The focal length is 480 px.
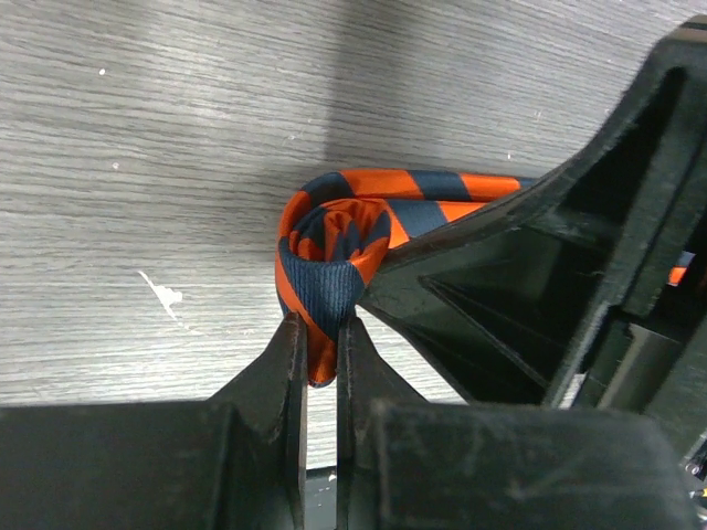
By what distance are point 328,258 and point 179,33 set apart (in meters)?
0.090

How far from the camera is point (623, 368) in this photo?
0.338 feet

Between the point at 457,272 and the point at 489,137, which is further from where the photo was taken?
the point at 489,137

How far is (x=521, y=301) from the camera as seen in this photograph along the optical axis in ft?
0.409

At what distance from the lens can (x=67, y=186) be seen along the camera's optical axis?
0.156 m

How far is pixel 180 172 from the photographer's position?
0.558ft

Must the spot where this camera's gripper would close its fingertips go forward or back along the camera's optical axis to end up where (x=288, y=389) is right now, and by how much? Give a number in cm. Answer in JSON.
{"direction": "back", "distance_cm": 6.0}

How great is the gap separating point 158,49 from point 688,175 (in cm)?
15.1

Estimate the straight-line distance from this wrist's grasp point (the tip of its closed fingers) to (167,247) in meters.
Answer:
0.071

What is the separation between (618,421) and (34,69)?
174mm

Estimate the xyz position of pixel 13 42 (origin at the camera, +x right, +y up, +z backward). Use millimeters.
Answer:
(-102, 67, -137)

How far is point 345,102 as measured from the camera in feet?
0.613

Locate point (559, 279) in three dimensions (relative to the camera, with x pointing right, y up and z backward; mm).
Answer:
(48, -4, -115)

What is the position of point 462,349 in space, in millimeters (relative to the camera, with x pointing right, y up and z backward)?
(32, -25, -145)

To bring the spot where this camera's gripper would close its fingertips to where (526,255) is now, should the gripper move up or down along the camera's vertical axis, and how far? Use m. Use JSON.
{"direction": "up", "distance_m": 0.021}

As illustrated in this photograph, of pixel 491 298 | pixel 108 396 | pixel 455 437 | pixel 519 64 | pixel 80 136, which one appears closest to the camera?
pixel 455 437

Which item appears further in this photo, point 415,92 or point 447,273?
point 415,92

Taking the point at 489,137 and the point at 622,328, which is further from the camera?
the point at 489,137

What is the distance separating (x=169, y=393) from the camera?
200 mm

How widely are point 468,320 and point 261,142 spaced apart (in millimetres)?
101

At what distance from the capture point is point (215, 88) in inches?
6.51

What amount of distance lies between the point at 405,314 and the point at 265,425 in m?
0.093

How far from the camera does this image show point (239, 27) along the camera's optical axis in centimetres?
16.2

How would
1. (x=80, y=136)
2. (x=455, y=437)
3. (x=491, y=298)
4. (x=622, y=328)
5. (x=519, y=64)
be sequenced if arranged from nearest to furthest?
(x=455, y=437) < (x=622, y=328) < (x=491, y=298) < (x=80, y=136) < (x=519, y=64)

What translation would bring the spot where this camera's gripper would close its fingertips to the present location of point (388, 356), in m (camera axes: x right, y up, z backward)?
(0.028, -0.028, -0.096)

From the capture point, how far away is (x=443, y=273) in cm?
13.7

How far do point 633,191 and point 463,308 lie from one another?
54 millimetres
